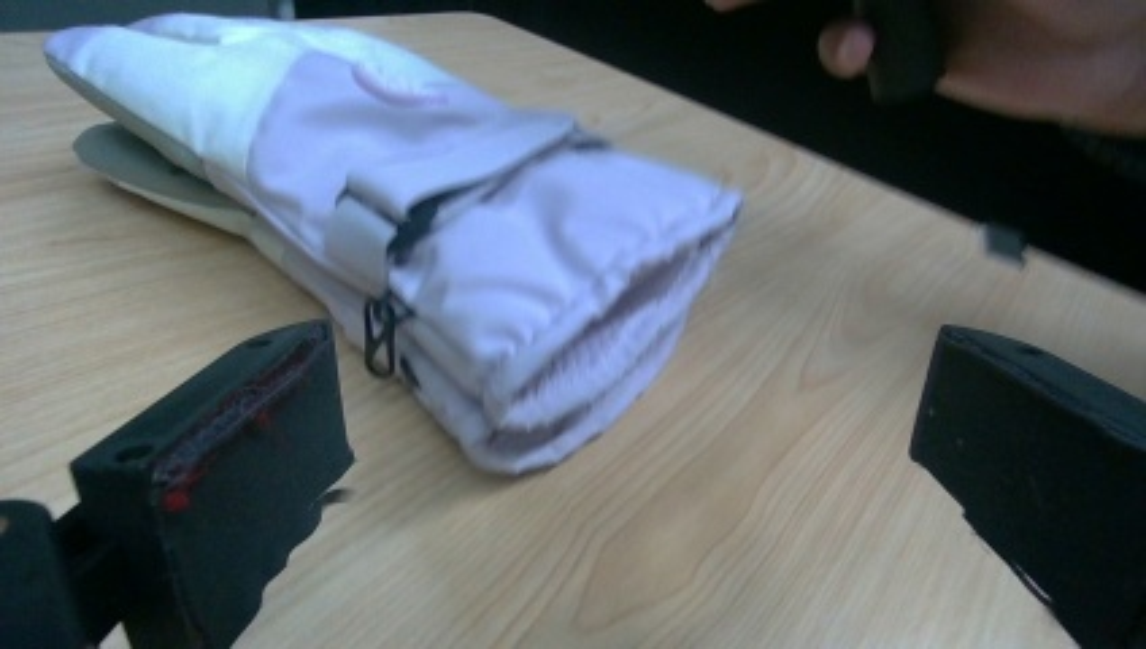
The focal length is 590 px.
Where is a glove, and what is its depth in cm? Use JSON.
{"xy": [504, 250], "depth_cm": 15.0}
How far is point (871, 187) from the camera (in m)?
0.379
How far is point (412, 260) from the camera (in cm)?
14.9
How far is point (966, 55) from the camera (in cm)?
20.0
